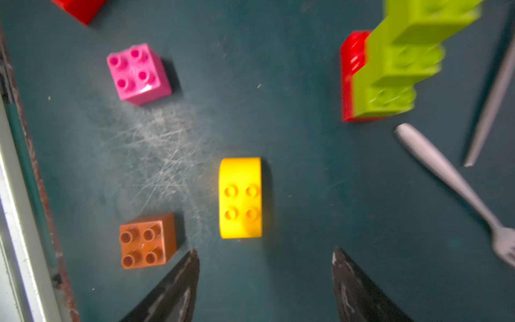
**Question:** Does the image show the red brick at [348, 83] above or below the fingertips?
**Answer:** above

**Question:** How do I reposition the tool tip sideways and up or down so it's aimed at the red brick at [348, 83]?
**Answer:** right 2.9 in; up 2.8 in

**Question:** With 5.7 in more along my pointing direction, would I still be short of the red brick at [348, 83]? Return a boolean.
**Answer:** false

